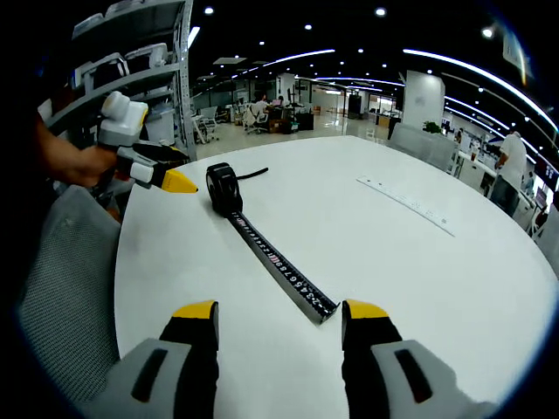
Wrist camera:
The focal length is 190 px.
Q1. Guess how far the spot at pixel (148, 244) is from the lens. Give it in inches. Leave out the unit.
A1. 10.1

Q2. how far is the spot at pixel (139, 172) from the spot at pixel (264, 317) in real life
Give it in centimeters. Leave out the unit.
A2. 22.9

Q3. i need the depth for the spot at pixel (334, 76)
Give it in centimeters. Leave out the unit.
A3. 503.0

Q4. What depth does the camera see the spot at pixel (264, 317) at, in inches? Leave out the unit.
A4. 7.0

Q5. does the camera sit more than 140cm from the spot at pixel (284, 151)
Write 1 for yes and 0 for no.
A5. 0

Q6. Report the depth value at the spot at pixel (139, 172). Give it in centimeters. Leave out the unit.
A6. 17.5

